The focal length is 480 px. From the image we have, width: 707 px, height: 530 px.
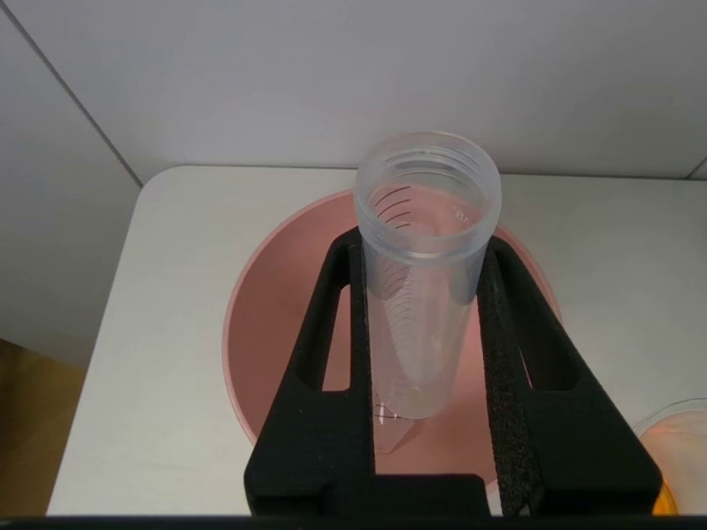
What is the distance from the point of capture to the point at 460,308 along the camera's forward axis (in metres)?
0.123

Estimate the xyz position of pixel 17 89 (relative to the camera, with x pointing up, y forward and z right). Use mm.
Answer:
(102, 284, -195)

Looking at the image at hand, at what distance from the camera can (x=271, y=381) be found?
0.233 metres

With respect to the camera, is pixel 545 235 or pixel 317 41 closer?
pixel 317 41

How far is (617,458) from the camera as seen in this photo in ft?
0.214

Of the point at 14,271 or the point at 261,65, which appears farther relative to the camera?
the point at 14,271

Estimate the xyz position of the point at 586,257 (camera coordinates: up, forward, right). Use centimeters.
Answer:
(0.5, 30.0, 15.2)

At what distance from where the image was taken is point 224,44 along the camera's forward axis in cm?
24.8

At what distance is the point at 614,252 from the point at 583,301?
0.142 ft

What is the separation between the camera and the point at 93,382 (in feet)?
0.921

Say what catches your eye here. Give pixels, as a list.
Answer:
- clear tube [421,279]

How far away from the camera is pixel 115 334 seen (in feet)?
0.957

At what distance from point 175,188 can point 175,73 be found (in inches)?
3.51

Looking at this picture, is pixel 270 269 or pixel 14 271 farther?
pixel 14 271

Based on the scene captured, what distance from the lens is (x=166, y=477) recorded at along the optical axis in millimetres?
258

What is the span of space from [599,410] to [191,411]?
0.803ft

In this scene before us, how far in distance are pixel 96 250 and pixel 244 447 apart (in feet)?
1.019

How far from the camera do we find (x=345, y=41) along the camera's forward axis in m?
0.242
